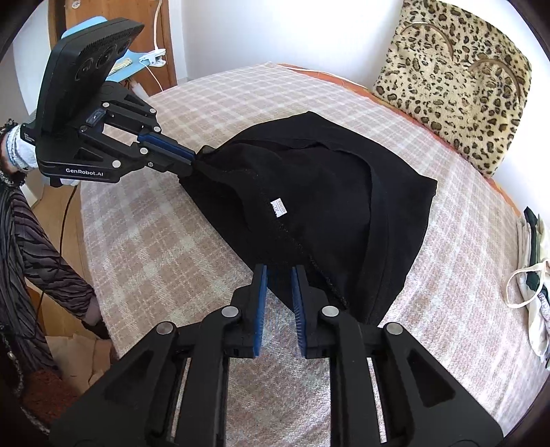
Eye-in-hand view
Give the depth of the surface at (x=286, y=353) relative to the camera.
12.3 cm.
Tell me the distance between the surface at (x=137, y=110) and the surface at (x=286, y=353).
24.6 cm.
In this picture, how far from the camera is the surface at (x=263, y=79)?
43.8 cm.
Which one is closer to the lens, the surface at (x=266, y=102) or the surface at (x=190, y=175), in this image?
The surface at (x=190, y=175).
